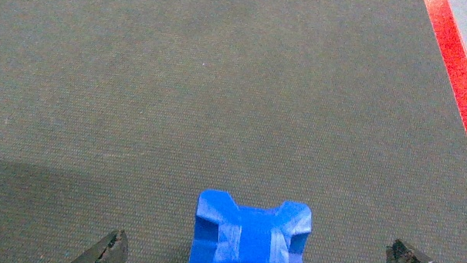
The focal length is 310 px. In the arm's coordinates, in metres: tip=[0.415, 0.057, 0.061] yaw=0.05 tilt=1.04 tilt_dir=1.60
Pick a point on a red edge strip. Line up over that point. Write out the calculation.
Red edge strip: pixel (448, 42)
Spot straight below the gripper: (249, 237)
Error right in the picture: about 0.191 m
Error up in the picture: about 0.200 m
Picture right, in the arm's axes = (cos(yaw), sin(yaw)) = (cos(0.05), sin(0.05)) = (0.999, 0.050)
Picture up, in the arm's axes = (-sin(yaw), cos(yaw)) = (-0.050, 0.999)
Move = error right * picture right + error up * picture up = 0.191 * (0.999, 0.050) + 0.200 * (-0.050, 0.999) = (0.181, 0.209) m
Target = tip + move = (0.415, 0.057) + (0.181, 0.209) = (0.596, 0.266) m
Length of the move = sqrt(0.181^2 + 0.209^2) = 0.276 m
Already lined up (within 0.02 m)? 0.276 >= 0.02, so no
